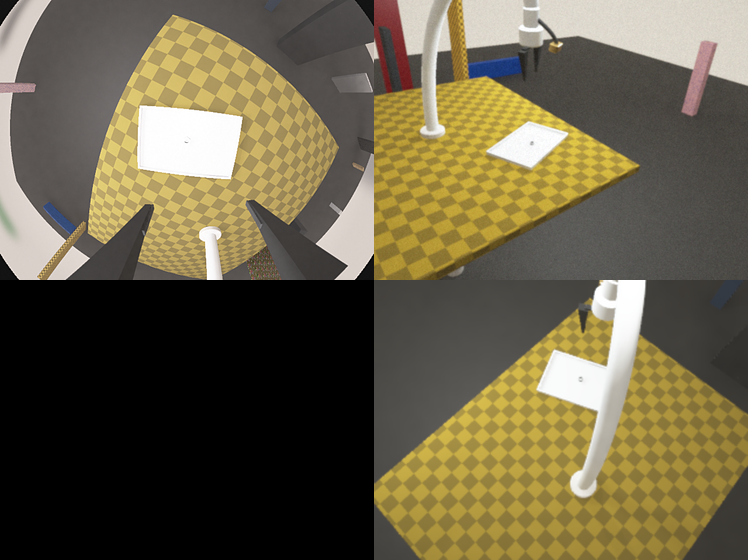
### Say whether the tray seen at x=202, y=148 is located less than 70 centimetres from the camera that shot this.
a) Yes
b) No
a

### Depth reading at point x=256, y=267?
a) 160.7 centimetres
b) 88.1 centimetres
b

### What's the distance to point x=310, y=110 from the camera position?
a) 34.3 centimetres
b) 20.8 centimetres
a

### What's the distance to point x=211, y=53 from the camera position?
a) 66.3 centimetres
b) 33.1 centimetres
b

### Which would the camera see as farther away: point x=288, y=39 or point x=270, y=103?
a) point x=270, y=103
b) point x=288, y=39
b

